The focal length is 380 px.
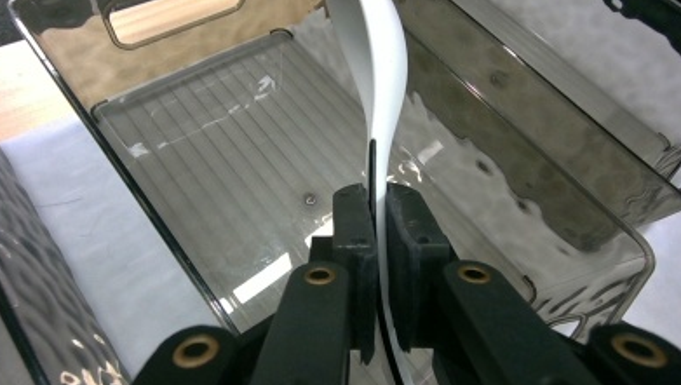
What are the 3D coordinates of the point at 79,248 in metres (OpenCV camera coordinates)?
(-0.134, 0.029, 0.194)

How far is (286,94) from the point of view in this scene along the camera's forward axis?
259mm

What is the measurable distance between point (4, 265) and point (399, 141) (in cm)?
20.6

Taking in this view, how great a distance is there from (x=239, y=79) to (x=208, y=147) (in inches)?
2.30

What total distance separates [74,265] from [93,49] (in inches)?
4.54

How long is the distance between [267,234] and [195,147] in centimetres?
7.1

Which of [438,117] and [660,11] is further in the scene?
[660,11]

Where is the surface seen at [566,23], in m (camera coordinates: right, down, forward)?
(0.189, -0.141, 0.311)

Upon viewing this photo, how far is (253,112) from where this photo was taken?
248 mm

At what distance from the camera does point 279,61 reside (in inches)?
10.69

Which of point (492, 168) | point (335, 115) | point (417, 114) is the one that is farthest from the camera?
point (335, 115)

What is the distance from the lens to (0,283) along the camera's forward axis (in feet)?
0.375

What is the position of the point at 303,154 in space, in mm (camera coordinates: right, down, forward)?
(-23, -24, 240)

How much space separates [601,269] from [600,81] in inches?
8.31

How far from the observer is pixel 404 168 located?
0.247 metres

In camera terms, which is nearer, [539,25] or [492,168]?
[492,168]

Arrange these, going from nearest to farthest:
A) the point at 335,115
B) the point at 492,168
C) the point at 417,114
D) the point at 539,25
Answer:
the point at 492,168 → the point at 417,114 → the point at 335,115 → the point at 539,25

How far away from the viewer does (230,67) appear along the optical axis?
26.3cm

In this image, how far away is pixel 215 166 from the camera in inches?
8.88

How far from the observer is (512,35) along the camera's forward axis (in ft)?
1.093

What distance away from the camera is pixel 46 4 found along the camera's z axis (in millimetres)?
172

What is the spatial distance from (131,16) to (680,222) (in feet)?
1.250

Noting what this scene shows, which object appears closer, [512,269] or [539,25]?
[512,269]
